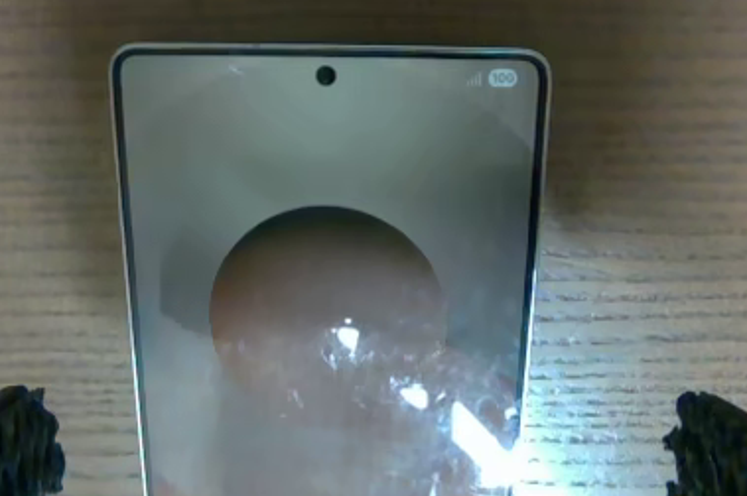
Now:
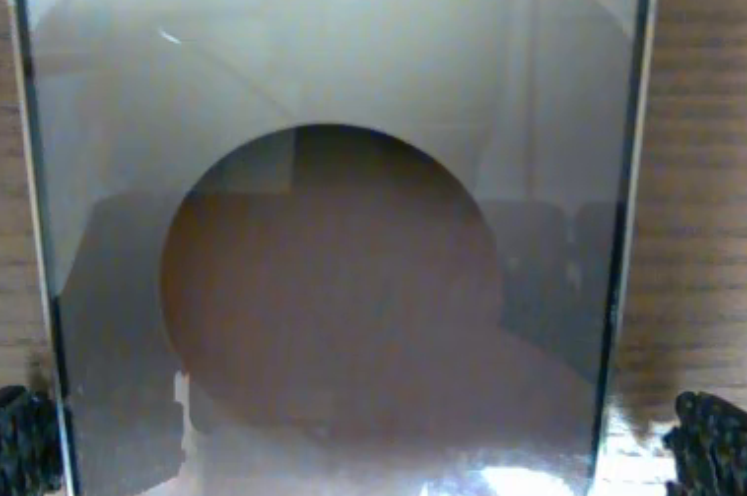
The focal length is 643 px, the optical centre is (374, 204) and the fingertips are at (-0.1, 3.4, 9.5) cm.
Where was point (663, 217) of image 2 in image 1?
[570, 266]
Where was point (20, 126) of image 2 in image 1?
[116, 201]
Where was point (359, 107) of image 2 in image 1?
[345, 194]
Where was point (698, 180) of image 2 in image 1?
[595, 240]
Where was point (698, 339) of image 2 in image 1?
[601, 356]
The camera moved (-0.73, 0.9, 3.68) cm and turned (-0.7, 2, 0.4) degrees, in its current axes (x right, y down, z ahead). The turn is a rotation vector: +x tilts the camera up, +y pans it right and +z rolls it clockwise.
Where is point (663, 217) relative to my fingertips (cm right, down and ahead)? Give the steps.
Match in image 1: (570, 266)
Lens distortion: small
With the camera's turn undone = (570, 266) rotated by (0.7, -2, -0.4) degrees = (546, 256)
Disparity in x = 546 - 663 = -117 px
Pixels from centre = 546 - 374 = 172 px
Depth = (focal length * move right - pixels from centre * move ahead) / disparity = (643 * (-0.73) - 172 * 3.68) / (-117) = (-469.39 - 632.96) / (-117) = -1102.35 / (-117) = 9.4 cm
Right of the camera = (x - centre x) * depth / focal length = (663 - 374) * 9.4 / 643 = 4.2 cm
Down from the camera = (y - centre y) * depth / focal length = (217 - 204) * 9.4 / 643 = 0.2 cm
From the fingertips = (right, down, depth) - fingertips = (4.2, 0.2, 9.4) - (-0.1, 3.4, 9.5) = (4.3, -3.2, -0.1) cm
Between the fingers? no
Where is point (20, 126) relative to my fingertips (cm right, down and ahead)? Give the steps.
Match in image 1: (116, 201)
Lens distortion: small
With the camera's turn undone = (116, 201) rotated by (0.7, -2, -0.4) degrees = (89, 195)
Disparity in x = 89 - 20 = 69 px
Pixels from centre = 89 - 374 = -285 px
Depth = (focal length * move right - pixels from centre * move ahead) / disparity = (643 * (-0.73) - (-285) * 3.68) / 69 = (-469.39 - (-1048.8)) / 69 = 579.41 / 69 = 8.4 cm
Right of the camera = (x - centre x) * depth / focal length = (20 - 374) * 8.4 / 643 = -4.6 cm
Down from the camera = (y - centre y) * depth / focal length = (126 - 204) * 8.4 / 643 = -1.0 cm
From the fingertips = (right, down, depth) - fingertips = (-4.6, -1.0, 8.4) - (-0.1, 3.4, 9.5) = (-4.5, -4.4, -1.1) cm
Between the fingers? no
